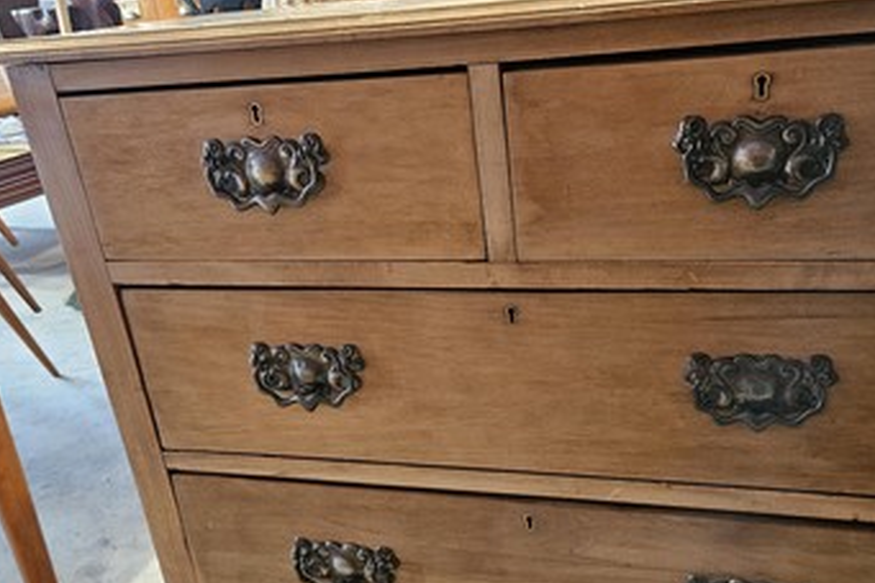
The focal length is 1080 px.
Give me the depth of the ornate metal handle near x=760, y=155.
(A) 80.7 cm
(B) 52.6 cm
A
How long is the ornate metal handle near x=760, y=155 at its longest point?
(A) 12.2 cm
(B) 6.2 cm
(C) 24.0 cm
A
